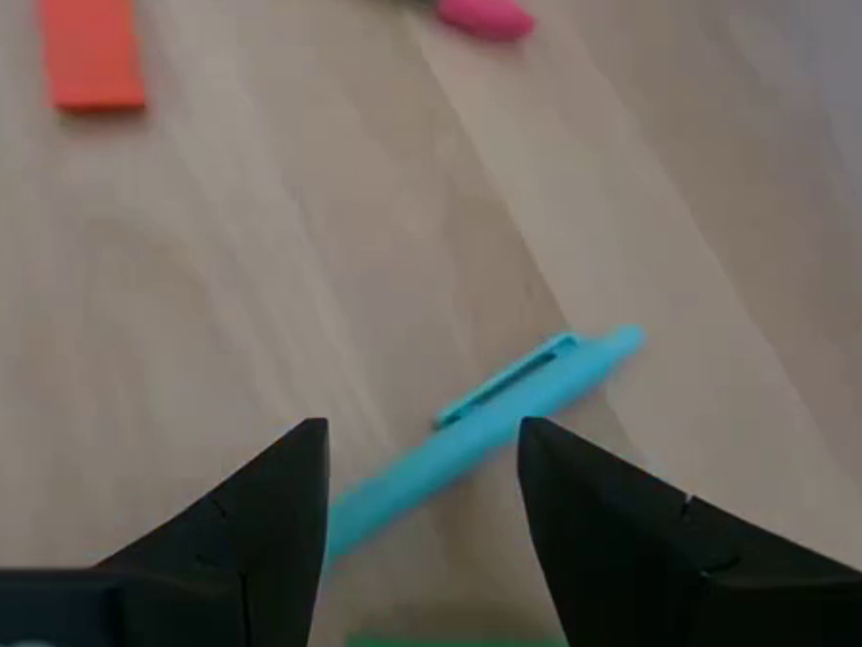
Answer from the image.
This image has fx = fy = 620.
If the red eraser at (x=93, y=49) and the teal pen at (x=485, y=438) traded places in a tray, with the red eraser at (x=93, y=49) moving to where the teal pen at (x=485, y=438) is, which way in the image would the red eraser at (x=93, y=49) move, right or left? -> Right.
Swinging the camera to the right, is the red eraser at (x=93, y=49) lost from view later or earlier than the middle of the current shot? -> Earlier.
